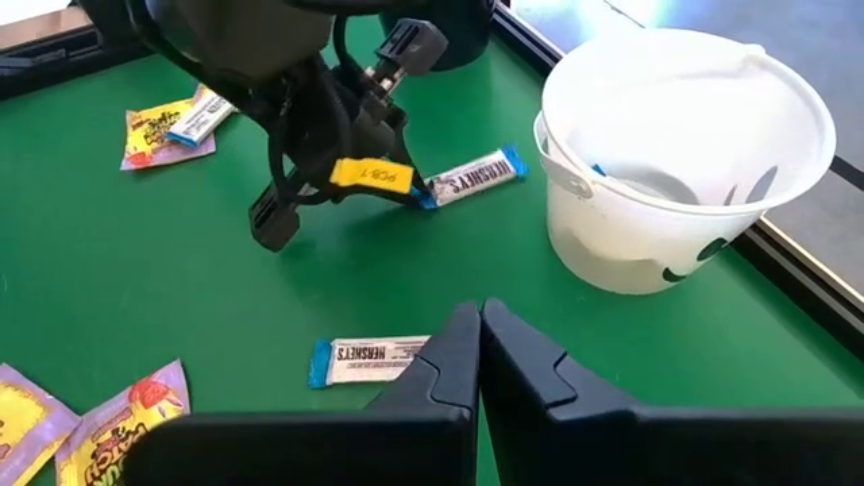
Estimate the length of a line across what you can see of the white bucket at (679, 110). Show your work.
Actual size ~ 14.3 cm
Edge pixels: (593, 41), (733, 238)
Size in the image = sqrt((733 - 593)**2 + (238 - 41)**2) = 242 px
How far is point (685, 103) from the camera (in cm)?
29.8
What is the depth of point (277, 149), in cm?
26.9
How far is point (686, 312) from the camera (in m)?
0.29
